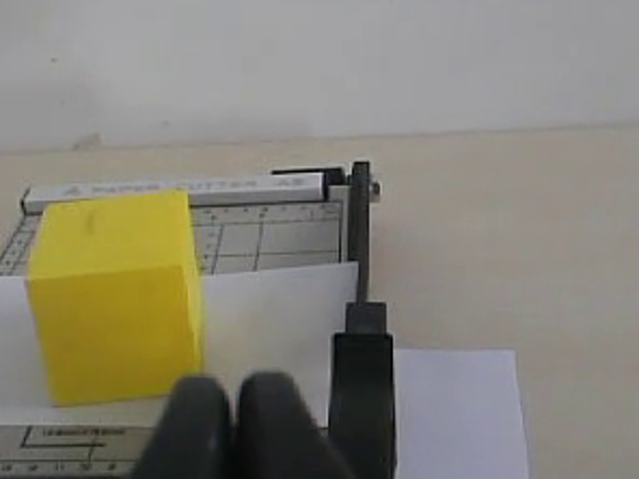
(1) What's the depth of the spot at (x=238, y=290) in this frame in meters?
Solution: 0.478 m.
(2) Between the spot at (x=204, y=434) and the spot at (x=562, y=223), what's closest to the camera?
Solution: The spot at (x=204, y=434).
(3) is the spot at (x=570, y=370) nearer to camera compared to the spot at (x=134, y=124)
(Y/N)
Solution: Y.
(4) How far does the camera sit from the spot at (x=402, y=121) in meters?
Solution: 0.689 m.
(5) What's the distance from my viewpoint to the spot at (x=473, y=154) in meters?
Solution: 0.658 m.
(6) What is the Euclidean distance between the spot at (x=204, y=434) and the spot at (x=134, y=124) in meters?
Solution: 0.622 m.
